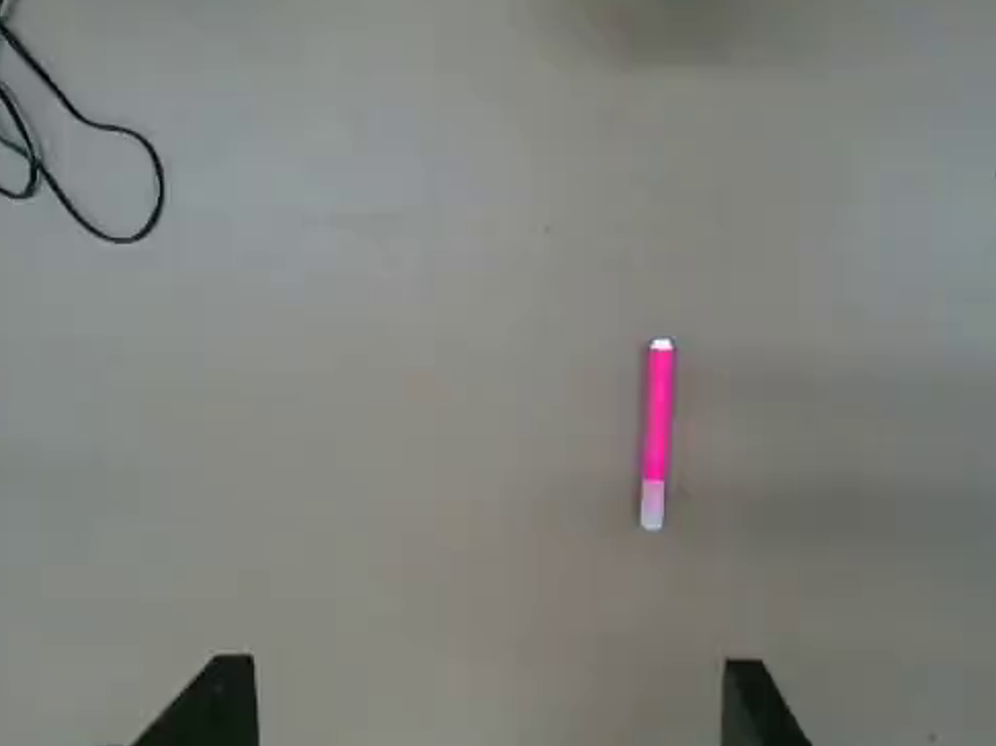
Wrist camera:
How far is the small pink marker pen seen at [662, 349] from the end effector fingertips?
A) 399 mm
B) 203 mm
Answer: A
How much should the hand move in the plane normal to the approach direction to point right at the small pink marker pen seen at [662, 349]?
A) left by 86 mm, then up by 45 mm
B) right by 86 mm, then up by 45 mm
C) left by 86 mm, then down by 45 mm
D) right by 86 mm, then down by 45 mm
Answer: B
